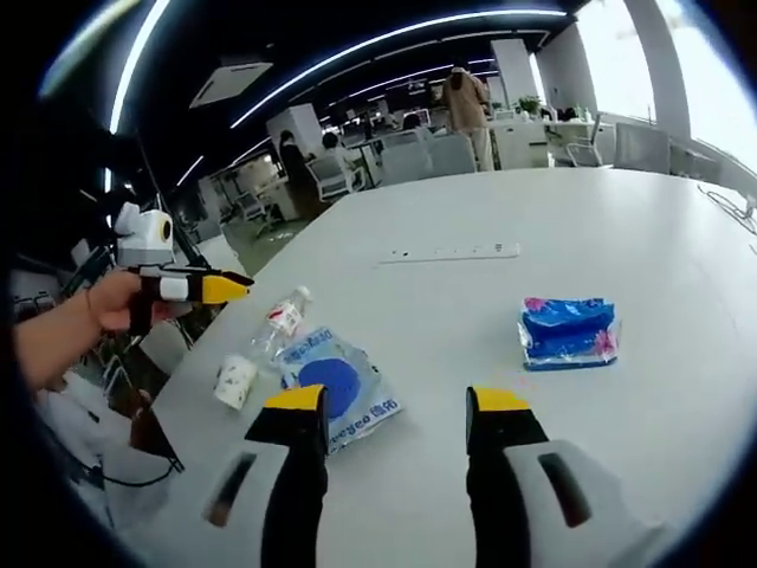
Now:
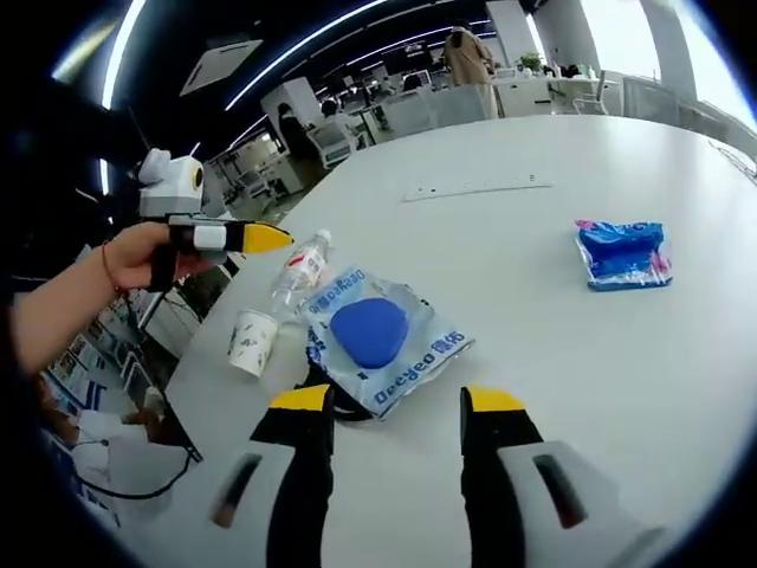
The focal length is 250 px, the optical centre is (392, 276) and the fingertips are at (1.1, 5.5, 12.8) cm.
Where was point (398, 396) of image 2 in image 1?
[338, 446]
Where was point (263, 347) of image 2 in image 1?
[243, 386]
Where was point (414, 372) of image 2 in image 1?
[354, 428]
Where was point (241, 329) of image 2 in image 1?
[226, 369]
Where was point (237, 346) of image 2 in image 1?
[221, 383]
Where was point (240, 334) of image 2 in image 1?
[225, 373]
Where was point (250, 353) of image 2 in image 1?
[232, 390]
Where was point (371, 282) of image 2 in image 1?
[336, 343]
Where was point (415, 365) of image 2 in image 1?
[356, 422]
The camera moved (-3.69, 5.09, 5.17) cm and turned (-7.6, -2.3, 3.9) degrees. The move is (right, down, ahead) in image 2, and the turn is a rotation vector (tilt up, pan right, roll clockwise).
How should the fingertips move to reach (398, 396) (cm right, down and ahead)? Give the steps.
Match in image 1: (338, 446)
Lens distortion: too large to triangulate
Depth ≈ 16.6 cm
Right of the camera ≈ 0.4 cm
Down from the camera ≈ 8.8 cm
From the fingertips = (right, down, depth) − fingertips = (0.4, 8.8, 16.6) − (1.1, 5.5, 12.8) = (-0.7, 3.3, 3.8) cm
If I closed now, would that point be between the fingertips? no
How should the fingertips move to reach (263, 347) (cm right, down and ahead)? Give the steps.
Match in image 1: (243, 386)
Lens distortion: too large to triangulate
Depth ≈ 29.2 cm
Right of the camera ≈ -17.3 cm
Down from the camera ≈ 9.6 cm
From the fingertips = (right, down, depth) − fingertips = (-17.3, 9.6, 29.2) − (1.1, 5.5, 12.8) = (-18.4, 4.1, 16.4) cm
If I closed now, would that point be between the fingertips? no
